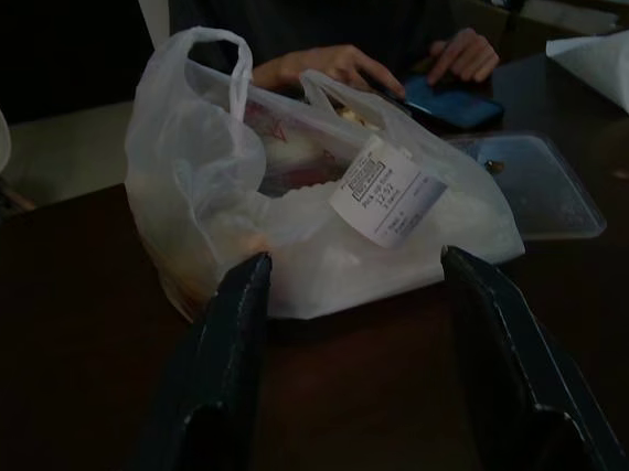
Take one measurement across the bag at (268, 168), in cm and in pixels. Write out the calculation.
Real span ~ 20.9 cm
Opposite edges: (132, 208), (419, 124)
Apparent span = sqrt((419 - 132)**2 + (208 - 124)**2) = 299 px
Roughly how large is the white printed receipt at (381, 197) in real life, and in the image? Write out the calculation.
Real span ~ 5.2 cm
Opposite edges: (357, 230), (410, 160)
Apparent span = sqrt((410 - 357)**2 + (230 - 160)**2) = 88 px
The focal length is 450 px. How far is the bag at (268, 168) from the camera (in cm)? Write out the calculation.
Distance from the camera = focal length * real span / apparent span = 450 * 20.9 / 299 = 31.5 cm
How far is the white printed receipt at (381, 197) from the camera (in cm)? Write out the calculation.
Distance from the camera = focal length * real span / apparent span = 450 * 5.2 / 88 = 26.6 cm
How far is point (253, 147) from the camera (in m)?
0.321
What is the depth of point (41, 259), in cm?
38.6
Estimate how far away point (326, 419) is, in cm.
25.9
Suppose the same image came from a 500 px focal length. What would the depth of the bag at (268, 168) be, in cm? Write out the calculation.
Distance from the camera = focal length * real span / apparent span = 500 * 20.9 / 299 = 34.9 cm
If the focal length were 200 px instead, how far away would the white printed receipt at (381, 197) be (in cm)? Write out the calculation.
Distance from the camera = focal length * real span / apparent span = 200 * 5.2 / 88 = 11.8 cm
